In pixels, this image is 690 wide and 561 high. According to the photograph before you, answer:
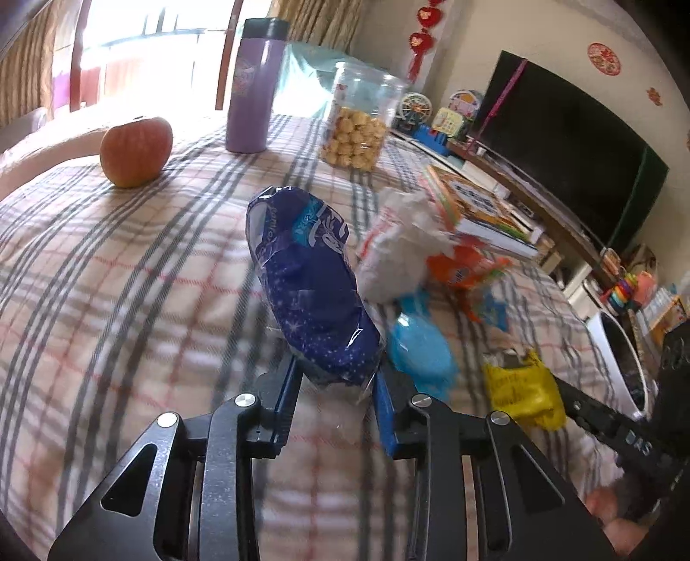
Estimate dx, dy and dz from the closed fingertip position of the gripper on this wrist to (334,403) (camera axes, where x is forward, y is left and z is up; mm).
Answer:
(2, -2, -29)

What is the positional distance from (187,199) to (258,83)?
182 mm

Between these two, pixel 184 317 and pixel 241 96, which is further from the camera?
pixel 241 96

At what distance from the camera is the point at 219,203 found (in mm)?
223

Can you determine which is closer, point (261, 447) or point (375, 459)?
point (261, 447)

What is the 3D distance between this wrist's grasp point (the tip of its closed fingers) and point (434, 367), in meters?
0.06

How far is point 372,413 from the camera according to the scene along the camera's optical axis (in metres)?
0.13

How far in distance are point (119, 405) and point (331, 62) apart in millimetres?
2266

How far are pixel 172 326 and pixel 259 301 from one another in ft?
0.18

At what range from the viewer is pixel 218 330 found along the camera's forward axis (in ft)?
0.46

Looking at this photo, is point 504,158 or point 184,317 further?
point 504,158

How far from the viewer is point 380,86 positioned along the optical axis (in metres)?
0.28

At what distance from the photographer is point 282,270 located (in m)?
0.11

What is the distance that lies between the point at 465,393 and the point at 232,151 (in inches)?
14.99

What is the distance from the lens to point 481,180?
1280 millimetres

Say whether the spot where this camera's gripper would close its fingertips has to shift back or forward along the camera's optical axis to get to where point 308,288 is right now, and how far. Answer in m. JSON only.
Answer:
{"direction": "back", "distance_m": 0.024}

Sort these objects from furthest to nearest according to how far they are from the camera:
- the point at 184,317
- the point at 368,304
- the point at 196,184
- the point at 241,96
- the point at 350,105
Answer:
the point at 350,105
the point at 241,96
the point at 196,184
the point at 368,304
the point at 184,317

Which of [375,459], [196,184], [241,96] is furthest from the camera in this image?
[241,96]

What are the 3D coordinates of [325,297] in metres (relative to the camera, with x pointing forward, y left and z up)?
(0.106, 0.002, -0.005)

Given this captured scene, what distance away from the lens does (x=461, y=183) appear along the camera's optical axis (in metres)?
0.38

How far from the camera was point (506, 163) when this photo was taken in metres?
1.25

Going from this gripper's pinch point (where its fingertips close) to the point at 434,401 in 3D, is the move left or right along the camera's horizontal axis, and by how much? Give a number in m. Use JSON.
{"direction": "right", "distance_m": 0.033}

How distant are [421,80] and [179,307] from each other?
7.273 ft

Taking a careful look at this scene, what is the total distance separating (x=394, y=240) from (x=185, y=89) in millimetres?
3779

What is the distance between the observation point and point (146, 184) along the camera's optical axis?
22.4 cm

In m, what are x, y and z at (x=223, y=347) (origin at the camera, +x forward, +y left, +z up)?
(0.134, 0.059, -0.034)

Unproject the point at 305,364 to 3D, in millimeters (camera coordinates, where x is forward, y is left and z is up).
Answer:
(99, 10, -31)
